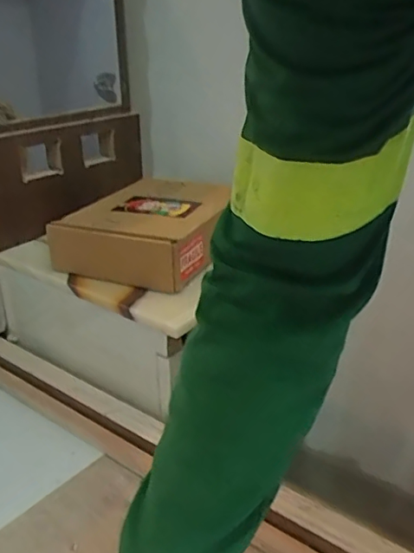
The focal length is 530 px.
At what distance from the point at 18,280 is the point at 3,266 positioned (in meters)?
0.035

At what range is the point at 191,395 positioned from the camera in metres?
0.351

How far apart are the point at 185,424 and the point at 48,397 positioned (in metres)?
0.485

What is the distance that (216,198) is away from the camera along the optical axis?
814 mm

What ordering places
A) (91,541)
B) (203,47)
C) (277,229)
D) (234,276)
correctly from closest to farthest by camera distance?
(277,229) → (234,276) → (91,541) → (203,47)

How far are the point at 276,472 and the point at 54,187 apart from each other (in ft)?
2.253

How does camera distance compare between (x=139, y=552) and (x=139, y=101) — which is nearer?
(x=139, y=552)

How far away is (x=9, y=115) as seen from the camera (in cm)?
94.8

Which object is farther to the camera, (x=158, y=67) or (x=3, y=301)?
(x=158, y=67)

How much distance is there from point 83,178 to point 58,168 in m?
0.061

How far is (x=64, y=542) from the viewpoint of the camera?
57.7 centimetres

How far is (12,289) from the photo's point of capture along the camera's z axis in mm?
841

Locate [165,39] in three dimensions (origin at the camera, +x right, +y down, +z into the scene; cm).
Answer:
(-7.2, -41.3, 92.5)

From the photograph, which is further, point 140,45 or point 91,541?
point 140,45

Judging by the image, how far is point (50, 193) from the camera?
0.893m

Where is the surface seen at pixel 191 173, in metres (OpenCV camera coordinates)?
(-0.031, -0.208, 1.077)

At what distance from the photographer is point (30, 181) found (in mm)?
852

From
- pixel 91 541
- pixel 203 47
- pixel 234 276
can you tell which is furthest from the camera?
pixel 203 47

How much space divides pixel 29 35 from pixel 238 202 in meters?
0.883

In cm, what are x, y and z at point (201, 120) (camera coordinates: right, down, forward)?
(-1.1, -30.4, 103.9)

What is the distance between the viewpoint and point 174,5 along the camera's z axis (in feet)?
2.963

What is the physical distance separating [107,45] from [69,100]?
0.521 feet

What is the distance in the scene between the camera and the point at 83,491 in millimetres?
637
